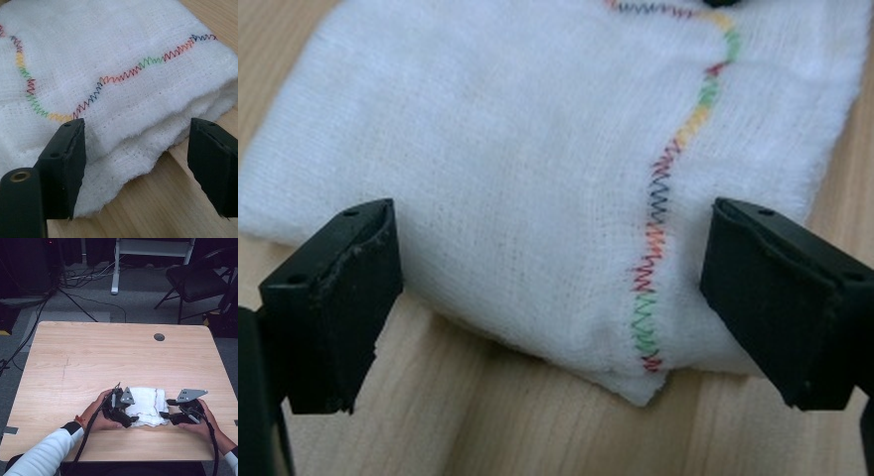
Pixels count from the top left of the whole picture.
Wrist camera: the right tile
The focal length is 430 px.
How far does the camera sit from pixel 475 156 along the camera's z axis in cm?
9.4

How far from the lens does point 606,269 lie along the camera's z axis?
96mm

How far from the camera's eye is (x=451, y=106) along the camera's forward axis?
97 mm

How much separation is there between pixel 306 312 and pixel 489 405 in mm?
58

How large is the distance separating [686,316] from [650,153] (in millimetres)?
35

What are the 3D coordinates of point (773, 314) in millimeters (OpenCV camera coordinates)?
(37, 13, 76)

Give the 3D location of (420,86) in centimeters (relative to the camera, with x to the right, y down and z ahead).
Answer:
(-3.2, -3.5, 9.8)

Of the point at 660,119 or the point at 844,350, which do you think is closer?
the point at 844,350

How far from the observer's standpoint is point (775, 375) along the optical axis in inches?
3.00

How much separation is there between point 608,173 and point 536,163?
16mm

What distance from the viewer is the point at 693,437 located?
104 millimetres

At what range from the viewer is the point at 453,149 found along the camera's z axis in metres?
0.094

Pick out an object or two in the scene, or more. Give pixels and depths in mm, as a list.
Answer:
- cloth (540,179): 95 mm

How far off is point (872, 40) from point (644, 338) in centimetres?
13.9

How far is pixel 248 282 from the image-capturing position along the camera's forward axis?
0.114 meters

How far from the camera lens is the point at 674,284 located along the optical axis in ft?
0.290

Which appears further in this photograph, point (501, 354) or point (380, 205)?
point (501, 354)
